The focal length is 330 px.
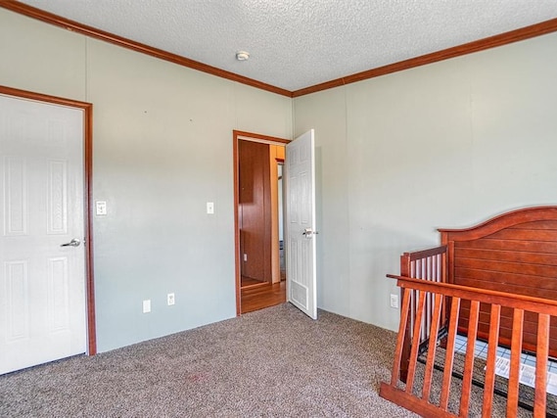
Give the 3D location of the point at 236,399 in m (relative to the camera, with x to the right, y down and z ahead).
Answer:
(-0.26, 1.16, 2.01)

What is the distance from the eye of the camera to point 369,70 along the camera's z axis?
3253mm

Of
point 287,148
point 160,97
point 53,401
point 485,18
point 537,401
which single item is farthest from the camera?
point 287,148

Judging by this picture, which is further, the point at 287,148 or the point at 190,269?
the point at 287,148

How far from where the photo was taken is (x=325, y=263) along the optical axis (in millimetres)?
3710

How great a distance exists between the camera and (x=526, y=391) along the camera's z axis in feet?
6.67

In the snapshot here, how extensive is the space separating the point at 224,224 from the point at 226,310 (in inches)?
34.8

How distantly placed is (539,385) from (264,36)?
273cm

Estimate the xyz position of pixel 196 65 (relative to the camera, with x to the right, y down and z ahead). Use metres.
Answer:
(-0.78, -1.36, 3.12)

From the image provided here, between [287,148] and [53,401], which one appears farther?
[287,148]

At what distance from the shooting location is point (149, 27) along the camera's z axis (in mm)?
2483

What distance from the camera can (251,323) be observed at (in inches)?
129

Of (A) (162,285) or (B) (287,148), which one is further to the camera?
(B) (287,148)

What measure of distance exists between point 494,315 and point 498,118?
65.1 inches

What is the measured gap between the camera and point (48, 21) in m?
2.35

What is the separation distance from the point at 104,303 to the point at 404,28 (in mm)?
3155

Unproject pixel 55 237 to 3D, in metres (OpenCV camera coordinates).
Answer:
(-1.66, 0.21, 2.44)

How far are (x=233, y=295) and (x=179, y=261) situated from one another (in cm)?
71

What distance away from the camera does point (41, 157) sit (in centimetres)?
237

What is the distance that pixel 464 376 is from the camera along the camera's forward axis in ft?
5.58

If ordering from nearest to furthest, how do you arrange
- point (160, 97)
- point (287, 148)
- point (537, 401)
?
point (537, 401), point (160, 97), point (287, 148)

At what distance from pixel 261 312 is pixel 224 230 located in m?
1.01

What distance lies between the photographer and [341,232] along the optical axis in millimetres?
3542
